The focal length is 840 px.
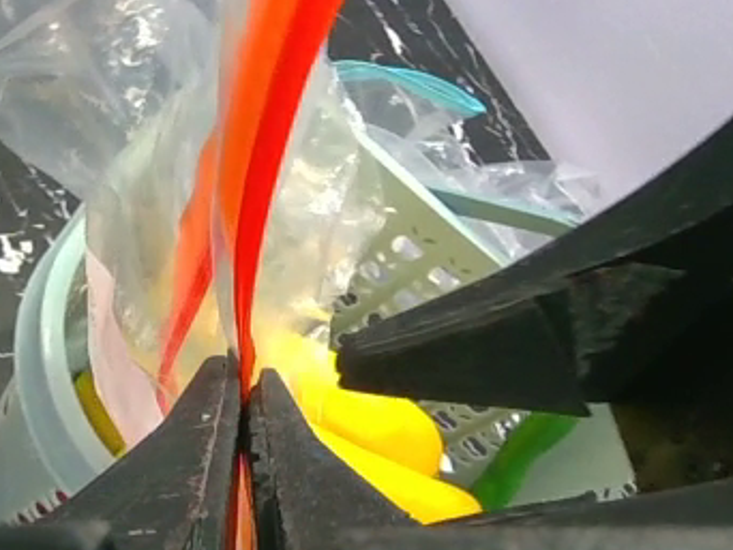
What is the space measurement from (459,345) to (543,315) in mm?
19

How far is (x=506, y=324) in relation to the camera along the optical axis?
0.192 meters

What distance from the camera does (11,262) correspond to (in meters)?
0.409

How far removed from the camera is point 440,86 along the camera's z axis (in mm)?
600

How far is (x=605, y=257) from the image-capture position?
0.185 metres

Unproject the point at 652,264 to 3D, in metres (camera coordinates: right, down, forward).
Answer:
(0.060, -0.002, 0.187)

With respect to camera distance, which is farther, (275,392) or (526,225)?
(526,225)

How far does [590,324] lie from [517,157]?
0.581 meters

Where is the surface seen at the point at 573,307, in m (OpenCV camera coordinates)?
(0.045, 0.007, 0.192)

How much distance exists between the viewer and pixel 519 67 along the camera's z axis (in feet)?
2.759

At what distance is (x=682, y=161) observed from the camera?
0.189m

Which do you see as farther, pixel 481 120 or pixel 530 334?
pixel 481 120

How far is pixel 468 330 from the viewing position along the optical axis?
0.627 ft

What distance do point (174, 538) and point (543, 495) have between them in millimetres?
353

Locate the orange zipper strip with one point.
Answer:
(273, 37)

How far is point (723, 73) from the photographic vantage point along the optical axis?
29.22 inches

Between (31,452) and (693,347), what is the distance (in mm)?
194

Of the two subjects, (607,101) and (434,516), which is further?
(607,101)

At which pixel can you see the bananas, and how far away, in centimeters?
(395,437), 35.0 centimeters
